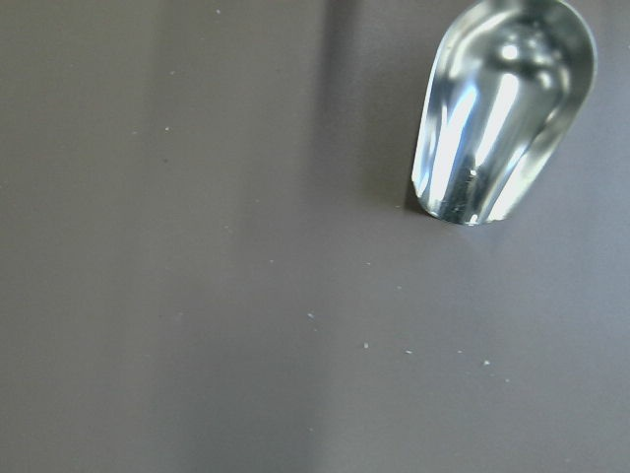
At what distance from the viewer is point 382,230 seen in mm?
315

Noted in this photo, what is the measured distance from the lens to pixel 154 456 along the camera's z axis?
30.5 centimetres

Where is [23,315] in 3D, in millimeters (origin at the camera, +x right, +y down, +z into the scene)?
(-205, 57, 318)

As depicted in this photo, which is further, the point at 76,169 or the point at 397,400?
the point at 76,169

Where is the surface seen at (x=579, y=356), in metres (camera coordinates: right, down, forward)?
(0.175, 0.081, 0.302)

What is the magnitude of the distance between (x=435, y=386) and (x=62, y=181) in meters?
0.297

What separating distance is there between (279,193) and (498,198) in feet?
0.484

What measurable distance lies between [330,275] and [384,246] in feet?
0.138

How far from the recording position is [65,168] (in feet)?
1.074

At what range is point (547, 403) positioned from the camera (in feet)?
0.984

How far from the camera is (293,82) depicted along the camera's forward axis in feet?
1.075

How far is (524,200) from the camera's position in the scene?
314mm

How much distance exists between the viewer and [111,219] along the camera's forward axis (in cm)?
32.2

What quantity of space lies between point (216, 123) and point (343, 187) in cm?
10.2

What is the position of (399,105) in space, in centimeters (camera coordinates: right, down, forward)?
(5.9, -9.2, 32.3)

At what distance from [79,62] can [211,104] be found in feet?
0.343

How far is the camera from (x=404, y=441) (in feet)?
0.986

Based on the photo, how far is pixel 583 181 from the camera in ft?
1.029

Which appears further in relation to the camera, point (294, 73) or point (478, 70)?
point (294, 73)

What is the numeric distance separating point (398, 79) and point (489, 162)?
0.290 ft

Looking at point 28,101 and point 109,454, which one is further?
point 28,101
